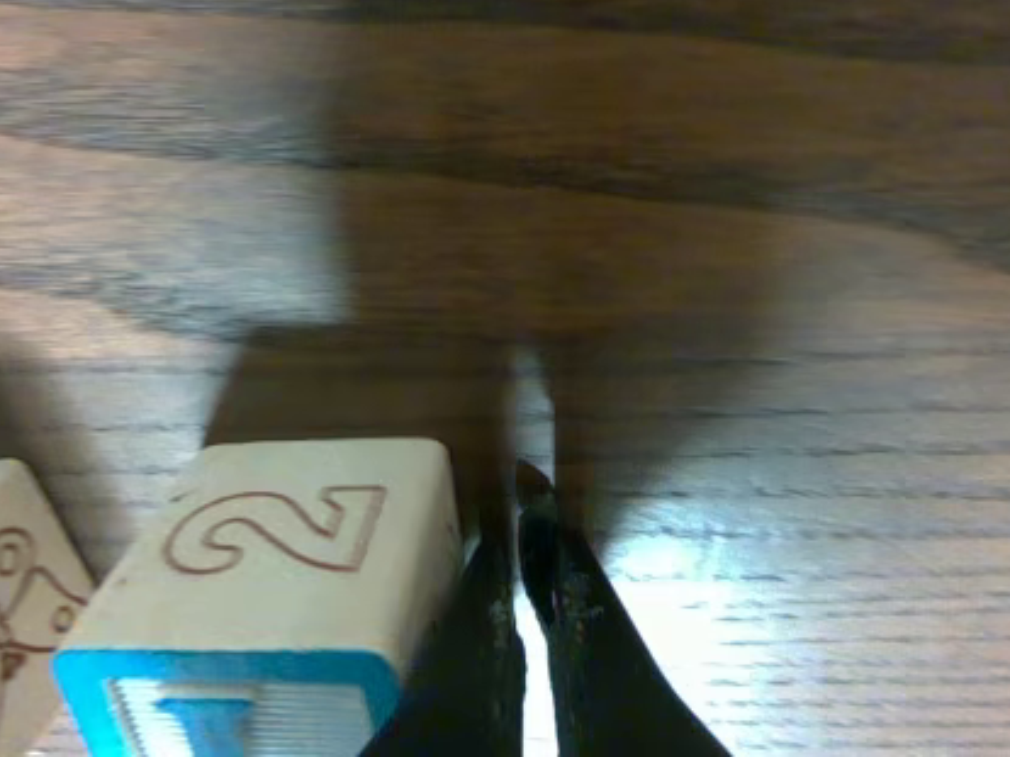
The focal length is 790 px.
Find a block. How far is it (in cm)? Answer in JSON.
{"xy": [237, 651], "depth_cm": 6.6}
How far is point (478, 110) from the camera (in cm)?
7.3
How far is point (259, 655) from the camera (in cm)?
6.6
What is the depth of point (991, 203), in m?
0.073
